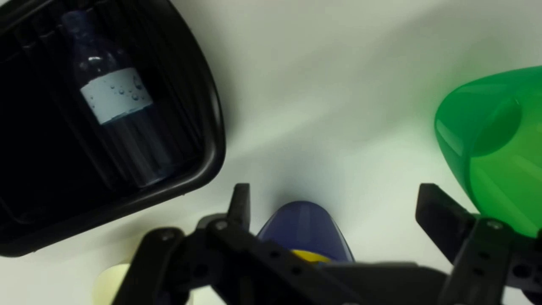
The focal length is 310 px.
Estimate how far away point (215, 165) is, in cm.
20.5
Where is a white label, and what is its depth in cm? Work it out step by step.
Location: (115, 93)
Opposite edges: (107, 74), (124, 115)
Size in the image = sqrt((124 - 107)**2 + (115 - 74)**2) = 44 px
Physical size ~ 2.7 cm
Depth = focal length * physical size / size in the image = 310 * 2.7 / 44 = 19.0 cm
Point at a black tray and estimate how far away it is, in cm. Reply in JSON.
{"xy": [66, 193], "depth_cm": 26.3}
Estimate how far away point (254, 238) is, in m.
0.10
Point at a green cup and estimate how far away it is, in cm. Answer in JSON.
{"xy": [497, 189], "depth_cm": 17.5}
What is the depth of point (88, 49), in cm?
19.4
